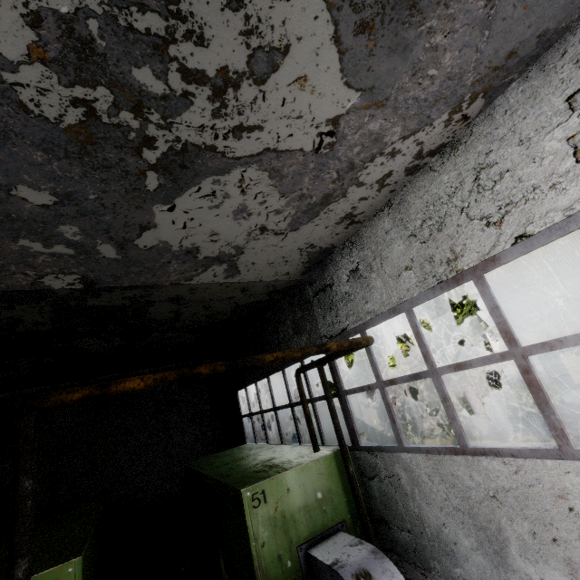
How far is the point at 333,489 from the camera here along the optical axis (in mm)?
4840

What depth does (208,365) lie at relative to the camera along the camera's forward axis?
2908 millimetres

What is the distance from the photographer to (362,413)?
1731cm

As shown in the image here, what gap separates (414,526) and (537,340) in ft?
77.4

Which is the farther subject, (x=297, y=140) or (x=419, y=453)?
(x=419, y=453)

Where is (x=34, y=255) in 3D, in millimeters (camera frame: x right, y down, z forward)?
(-3780, -517, 4297)

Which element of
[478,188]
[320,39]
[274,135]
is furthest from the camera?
[478,188]

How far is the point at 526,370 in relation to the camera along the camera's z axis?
367cm

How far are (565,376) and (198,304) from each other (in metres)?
26.3

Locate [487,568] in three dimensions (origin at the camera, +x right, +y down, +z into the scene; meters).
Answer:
(2.83, 4.01, 4.17)

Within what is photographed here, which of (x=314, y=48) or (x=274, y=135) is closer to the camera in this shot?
(x=314, y=48)

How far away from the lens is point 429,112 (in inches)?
146

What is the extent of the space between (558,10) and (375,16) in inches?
79.4

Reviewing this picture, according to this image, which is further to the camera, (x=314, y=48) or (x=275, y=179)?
(x=275, y=179)

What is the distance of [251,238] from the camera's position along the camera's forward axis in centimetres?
538

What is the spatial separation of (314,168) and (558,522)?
17.5ft

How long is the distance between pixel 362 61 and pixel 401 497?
269 inches

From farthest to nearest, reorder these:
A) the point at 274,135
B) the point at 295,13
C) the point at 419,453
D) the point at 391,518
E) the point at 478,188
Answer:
1. the point at 391,518
2. the point at 419,453
3. the point at 478,188
4. the point at 274,135
5. the point at 295,13

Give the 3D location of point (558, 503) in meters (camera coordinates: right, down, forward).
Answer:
(3.17, 2.52, 3.43)

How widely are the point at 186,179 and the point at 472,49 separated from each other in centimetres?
351

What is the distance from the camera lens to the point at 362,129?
12.1 feet

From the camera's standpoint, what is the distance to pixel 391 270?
17.7ft

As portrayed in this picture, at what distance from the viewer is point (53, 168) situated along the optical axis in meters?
3.10
